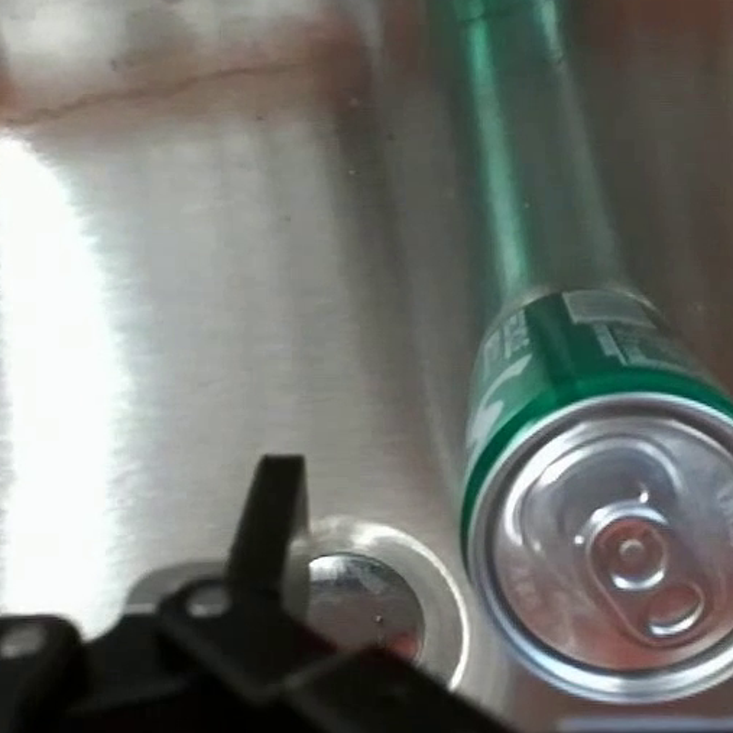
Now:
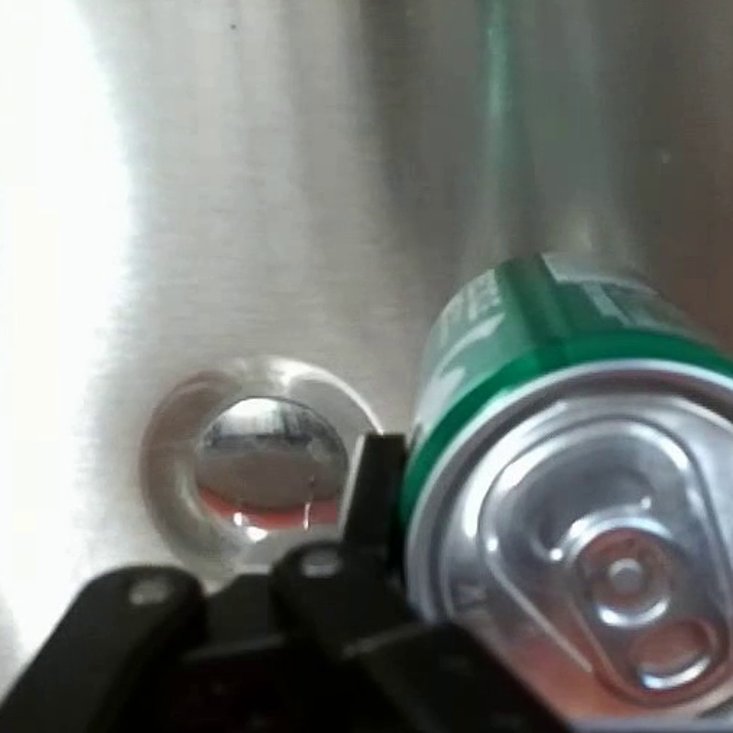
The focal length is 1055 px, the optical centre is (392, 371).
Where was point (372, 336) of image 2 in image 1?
[434, 487]
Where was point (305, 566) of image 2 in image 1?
on the gripper
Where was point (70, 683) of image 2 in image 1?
on the gripper
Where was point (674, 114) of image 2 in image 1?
[704, 265]
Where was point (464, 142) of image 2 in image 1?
[508, 303]
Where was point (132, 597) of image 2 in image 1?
on the gripper
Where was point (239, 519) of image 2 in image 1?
hidden
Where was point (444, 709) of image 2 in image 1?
on the gripper
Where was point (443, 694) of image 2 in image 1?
on the gripper
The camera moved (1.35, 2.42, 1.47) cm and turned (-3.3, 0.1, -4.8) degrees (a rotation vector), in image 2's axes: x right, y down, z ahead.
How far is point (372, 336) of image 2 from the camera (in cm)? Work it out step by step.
In image 1: (434, 487)
Lens distortion: small
Without the rotation = (434, 487) rotated by (3.3, -0.1, 4.8) degrees = (425, 429)
Disparity in y = 429 − 336 = 93 px
Pixels from centre = 429 − 371 = 58 px
Depth = (focal length × move down − pixels from centre × move ahead) ÷ disparity = (1055 × 2.42 − 58 × 1.47) ÷ 93 = (2553.1 − 85.26) ÷ 93 = 2467.84 ÷ 93 = 26.5 cm
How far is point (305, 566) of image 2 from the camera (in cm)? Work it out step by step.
In image 1: it moves with the camera, so can't triangulate
Depth ≈ 12.0 cm
